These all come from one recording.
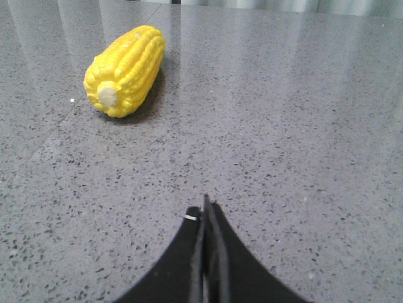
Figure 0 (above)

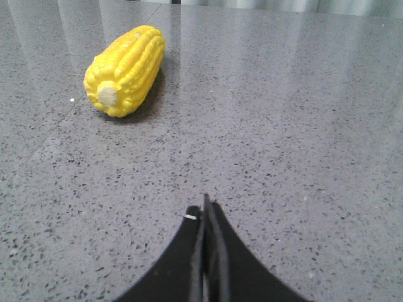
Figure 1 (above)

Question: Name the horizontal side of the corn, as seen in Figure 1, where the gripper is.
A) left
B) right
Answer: B

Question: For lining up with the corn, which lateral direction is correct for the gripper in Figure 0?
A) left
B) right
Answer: A

